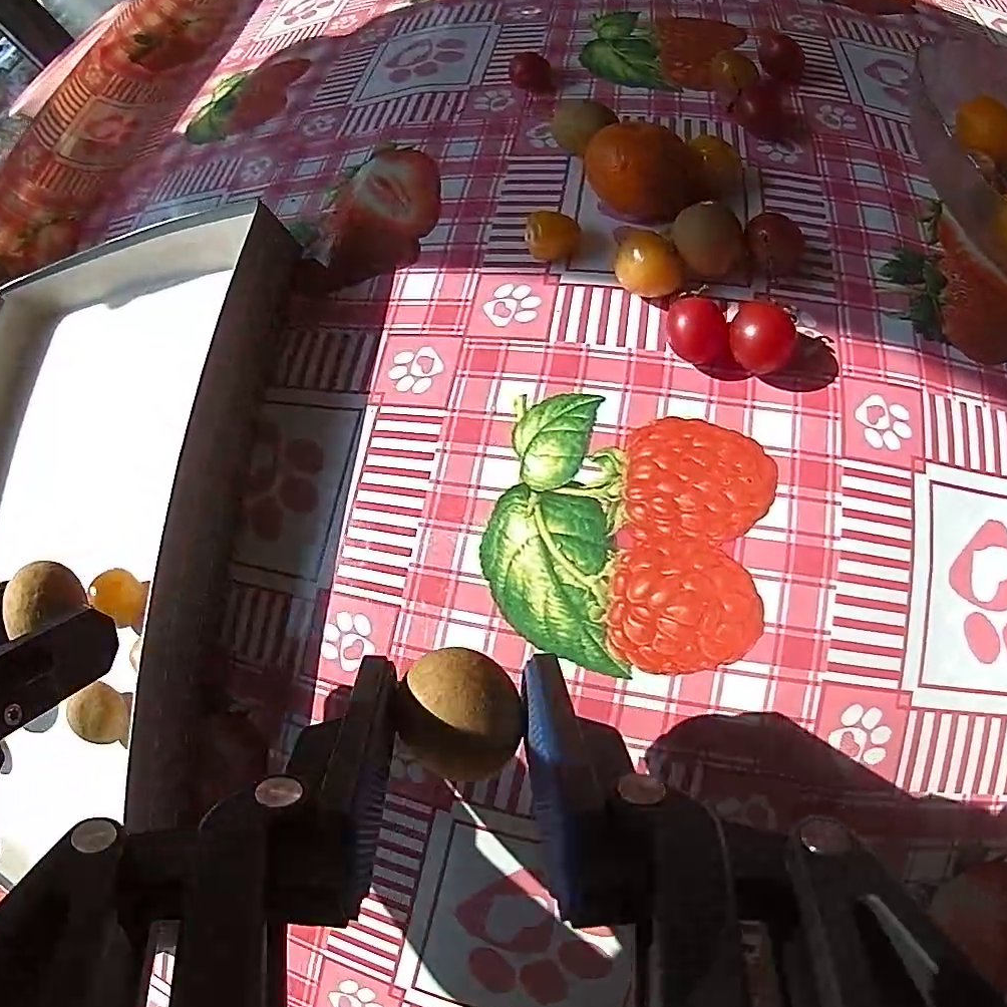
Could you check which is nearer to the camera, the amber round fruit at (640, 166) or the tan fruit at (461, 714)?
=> the tan fruit
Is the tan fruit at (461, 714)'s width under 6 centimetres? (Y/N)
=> Y
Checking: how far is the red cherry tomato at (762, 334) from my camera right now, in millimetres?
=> 159 millimetres
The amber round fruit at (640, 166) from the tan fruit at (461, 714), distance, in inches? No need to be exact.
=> 7 inches
